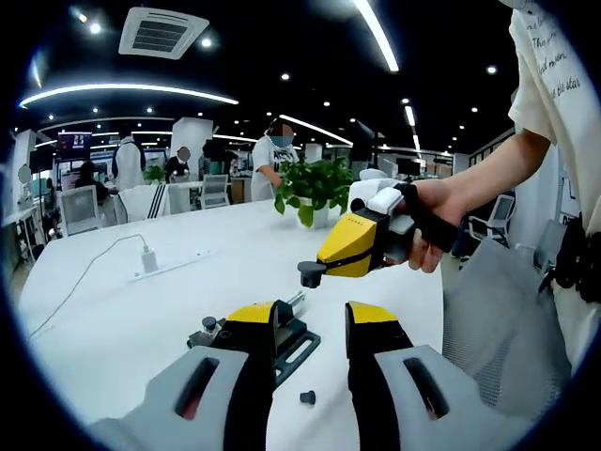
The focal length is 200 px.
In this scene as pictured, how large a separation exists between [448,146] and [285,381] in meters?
6.472

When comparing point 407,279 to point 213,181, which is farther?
point 213,181

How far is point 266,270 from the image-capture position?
0.461 m

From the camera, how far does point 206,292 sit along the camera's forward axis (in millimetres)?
342

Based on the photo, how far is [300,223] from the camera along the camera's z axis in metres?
0.865

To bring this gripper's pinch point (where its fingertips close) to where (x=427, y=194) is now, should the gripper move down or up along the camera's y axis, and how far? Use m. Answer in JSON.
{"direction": "up", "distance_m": 0.087}

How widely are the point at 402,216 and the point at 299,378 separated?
0.730 ft

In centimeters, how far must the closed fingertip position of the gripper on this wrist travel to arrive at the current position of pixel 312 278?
2.3

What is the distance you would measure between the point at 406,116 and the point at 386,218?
528.0 centimetres

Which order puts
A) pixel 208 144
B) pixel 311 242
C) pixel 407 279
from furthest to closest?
pixel 208 144 > pixel 311 242 > pixel 407 279

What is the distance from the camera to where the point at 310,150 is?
515.2cm

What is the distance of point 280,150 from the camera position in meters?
1.592

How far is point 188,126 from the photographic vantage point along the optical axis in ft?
13.841

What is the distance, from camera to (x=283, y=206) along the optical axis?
771 millimetres

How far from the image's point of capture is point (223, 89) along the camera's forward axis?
3.248m

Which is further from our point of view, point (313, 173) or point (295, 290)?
point (313, 173)

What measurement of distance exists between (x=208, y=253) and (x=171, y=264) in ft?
0.402

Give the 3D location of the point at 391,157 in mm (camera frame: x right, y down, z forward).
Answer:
(2470, -1805, 5298)

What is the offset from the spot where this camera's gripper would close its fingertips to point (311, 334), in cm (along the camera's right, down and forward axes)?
(0.3, 11.3, 14.1)

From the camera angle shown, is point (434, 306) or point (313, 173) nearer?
point (434, 306)

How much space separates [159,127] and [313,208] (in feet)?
20.141

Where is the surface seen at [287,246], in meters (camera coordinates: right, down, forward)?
(-0.061, 0.088, 0.620)

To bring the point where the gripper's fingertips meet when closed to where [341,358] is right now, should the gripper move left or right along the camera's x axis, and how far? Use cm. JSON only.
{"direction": "right", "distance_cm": 4.3}

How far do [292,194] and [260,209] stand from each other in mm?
467

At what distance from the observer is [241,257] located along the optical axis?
0.518 metres

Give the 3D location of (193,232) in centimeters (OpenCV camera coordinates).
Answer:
(-44.0, 5.4, 68.2)

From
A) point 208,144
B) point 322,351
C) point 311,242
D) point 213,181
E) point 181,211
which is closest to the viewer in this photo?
point 322,351
